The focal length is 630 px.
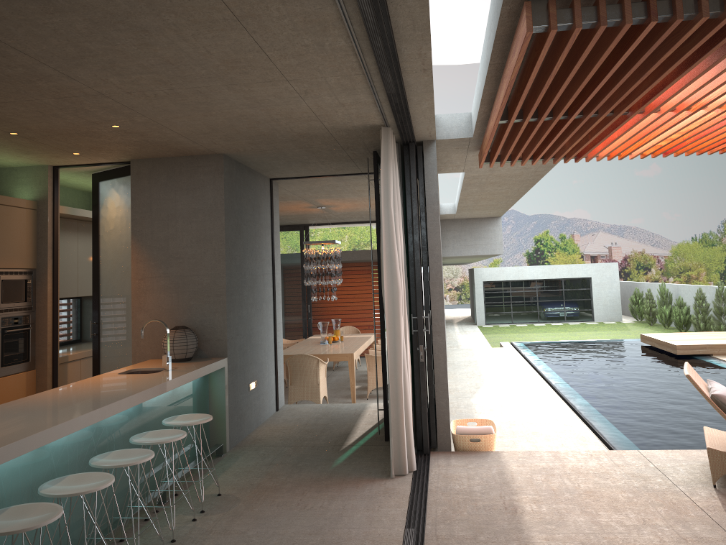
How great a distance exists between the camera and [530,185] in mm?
9818

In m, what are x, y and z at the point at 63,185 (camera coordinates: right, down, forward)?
(-3.81, -1.11, 8.02)

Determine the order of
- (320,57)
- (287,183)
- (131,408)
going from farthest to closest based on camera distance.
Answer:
(287,183) > (131,408) > (320,57)

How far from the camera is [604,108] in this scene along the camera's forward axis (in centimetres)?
453

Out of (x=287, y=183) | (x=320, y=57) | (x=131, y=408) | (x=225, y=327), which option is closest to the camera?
(x=320, y=57)

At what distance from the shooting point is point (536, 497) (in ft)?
15.8

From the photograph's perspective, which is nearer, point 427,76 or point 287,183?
point 427,76

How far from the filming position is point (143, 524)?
180 inches

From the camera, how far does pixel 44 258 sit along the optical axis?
664cm

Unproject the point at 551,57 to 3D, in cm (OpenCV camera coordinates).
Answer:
(106, -121, 349)

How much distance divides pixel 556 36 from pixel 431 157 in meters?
2.87

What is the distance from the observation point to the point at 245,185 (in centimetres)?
710

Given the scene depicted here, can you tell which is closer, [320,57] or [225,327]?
[320,57]

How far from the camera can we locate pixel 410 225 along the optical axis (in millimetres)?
6126

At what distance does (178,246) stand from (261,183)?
164 cm

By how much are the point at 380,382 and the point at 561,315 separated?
22.6 metres

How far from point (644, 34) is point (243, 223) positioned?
16.0 ft

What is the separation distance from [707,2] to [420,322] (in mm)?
3760

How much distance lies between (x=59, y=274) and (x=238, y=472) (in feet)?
9.85

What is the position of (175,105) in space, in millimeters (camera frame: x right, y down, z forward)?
(-1373, -1220, 4562)

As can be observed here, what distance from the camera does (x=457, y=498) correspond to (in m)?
4.88

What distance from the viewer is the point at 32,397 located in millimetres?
4546

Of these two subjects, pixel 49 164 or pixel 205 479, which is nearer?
pixel 205 479
